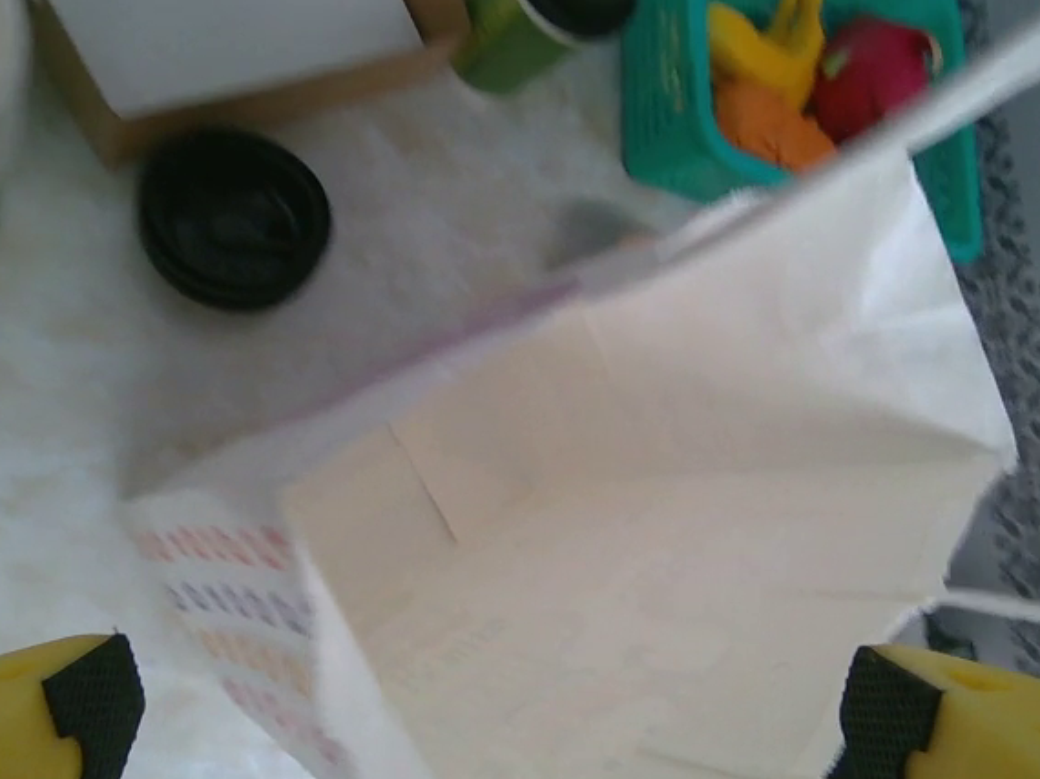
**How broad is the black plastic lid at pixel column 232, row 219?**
Approximately 8.8cm.

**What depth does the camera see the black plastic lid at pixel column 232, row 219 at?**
About 35.8cm.

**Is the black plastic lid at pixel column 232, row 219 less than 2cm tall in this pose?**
No.

